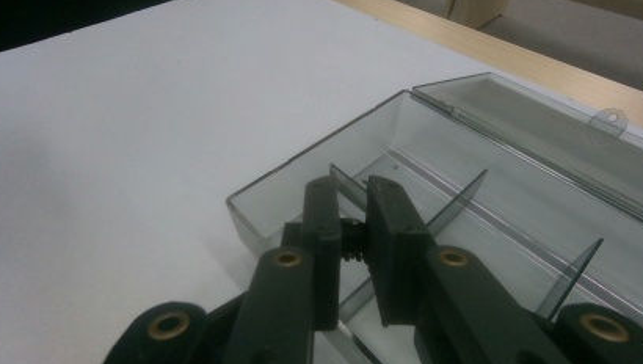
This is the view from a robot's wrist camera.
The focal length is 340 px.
Question: How far does the box seen at (279, 182) lie from the point of view of this shot? No need to be exact.
Answer: Approx. 163 millimetres.

Question: How far does point (328, 22) lie from the point of view of this shot? No need to be exact.
Answer: Approx. 350 millimetres.

Question: How far does point (587, 269) lie from the point of view of this shot? No need to be exact.
Answer: Approx. 168 millimetres.

Question: How far does point (425, 46) lie from the point of view of this shot? No need to be exact.
Answer: Approx. 319 millimetres.

Question: How far does point (237, 121) lie from the point of view of this shot? No need to be exact.
Answer: Approx. 252 millimetres.

Question: How far does point (593, 66) lie from the point of view of this shot? No need to be exact.
Answer: Approx. 1534 millimetres.

Question: how far away is point (242, 80) from the camera in this shot
No need to be exact.
Answer: Approx. 286 millimetres.

Question: Report the point-to-point distance between point (587, 269) and the box seen at (279, 182). No need to be exact.
Answer: Approx. 158 millimetres.

